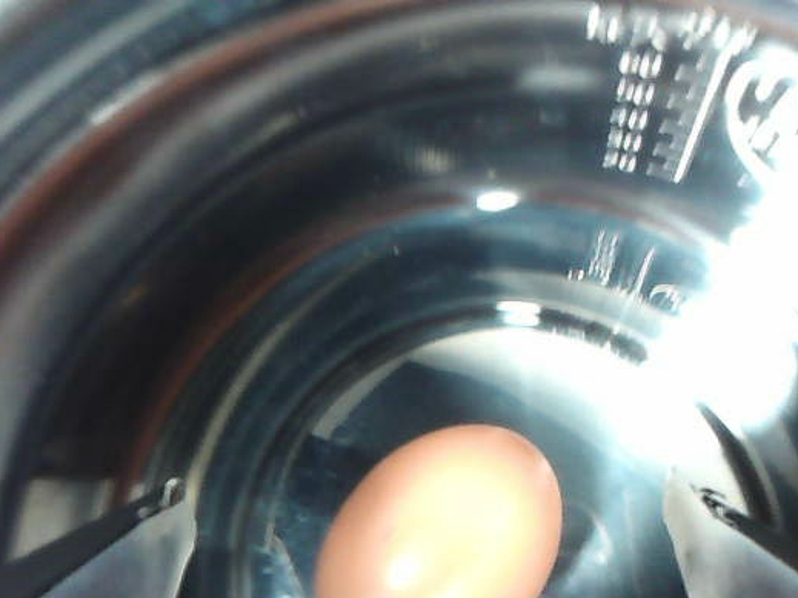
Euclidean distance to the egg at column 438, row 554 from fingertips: 0.4 in
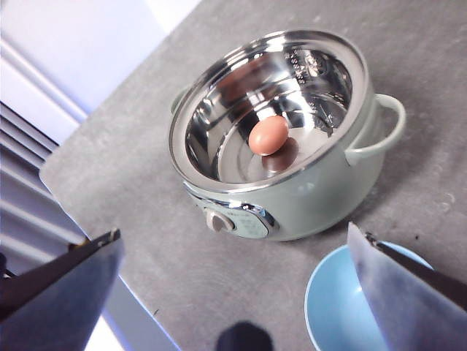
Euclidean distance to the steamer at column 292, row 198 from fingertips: 7.2 in
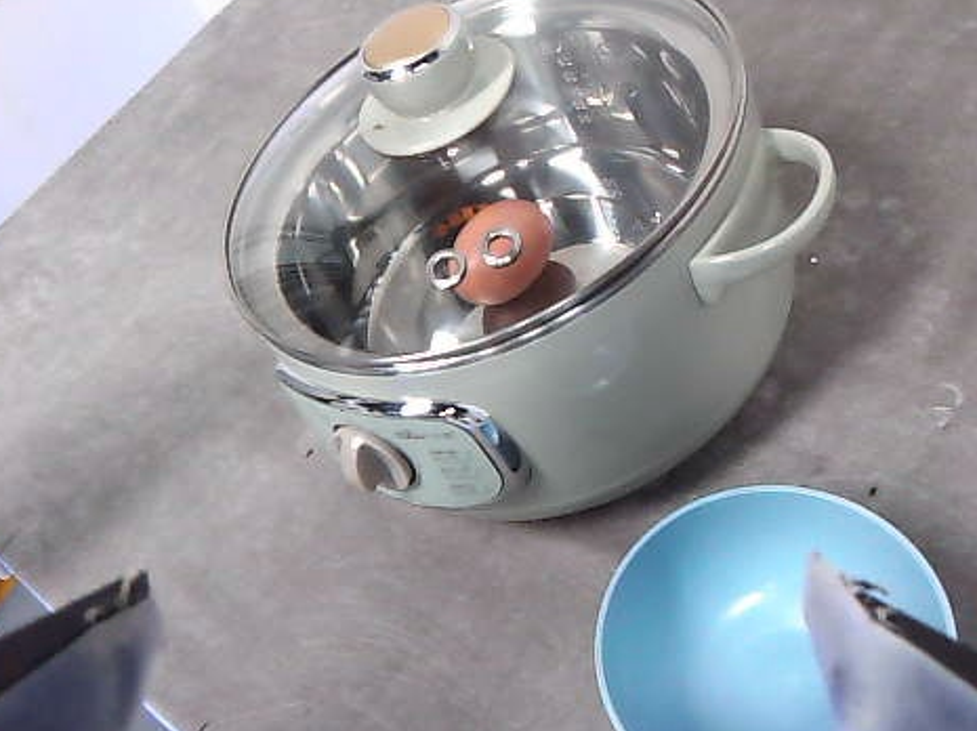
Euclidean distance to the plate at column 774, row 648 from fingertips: 10.4 in
